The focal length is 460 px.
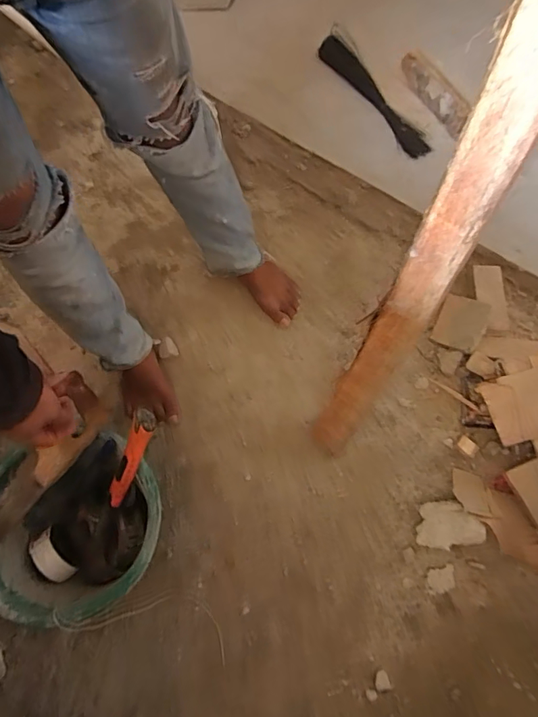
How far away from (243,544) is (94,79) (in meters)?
0.730

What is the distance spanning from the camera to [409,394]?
900mm

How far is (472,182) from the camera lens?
396mm

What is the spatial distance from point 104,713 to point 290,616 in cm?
32.4

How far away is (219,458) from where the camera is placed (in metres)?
0.872

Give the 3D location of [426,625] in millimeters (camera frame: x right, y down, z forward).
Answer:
(259, 441, 758)

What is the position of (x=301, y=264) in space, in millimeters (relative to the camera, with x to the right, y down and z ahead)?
(73, -212, 1038)

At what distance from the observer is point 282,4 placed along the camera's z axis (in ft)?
4.770

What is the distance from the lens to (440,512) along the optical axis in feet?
2.556

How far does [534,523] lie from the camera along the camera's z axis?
2.549 ft

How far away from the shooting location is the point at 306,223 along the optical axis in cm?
107.7

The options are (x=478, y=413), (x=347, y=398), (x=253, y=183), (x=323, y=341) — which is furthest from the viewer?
(x=253, y=183)

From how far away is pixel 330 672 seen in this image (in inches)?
28.86

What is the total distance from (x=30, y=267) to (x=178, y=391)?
39.8 cm

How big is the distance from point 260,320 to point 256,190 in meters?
0.350

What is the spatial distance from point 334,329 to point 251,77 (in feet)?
3.059

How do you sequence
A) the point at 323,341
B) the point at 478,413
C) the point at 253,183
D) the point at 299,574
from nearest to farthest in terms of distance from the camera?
the point at 299,574 < the point at 478,413 < the point at 323,341 < the point at 253,183

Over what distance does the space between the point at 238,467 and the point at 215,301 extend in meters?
0.373

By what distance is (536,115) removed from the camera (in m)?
0.342

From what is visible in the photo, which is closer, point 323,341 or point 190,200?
point 190,200

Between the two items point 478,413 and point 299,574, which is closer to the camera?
point 299,574

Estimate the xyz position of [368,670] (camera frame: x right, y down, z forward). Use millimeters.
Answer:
(159, 498, 732)

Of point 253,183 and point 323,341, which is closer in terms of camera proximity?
point 323,341
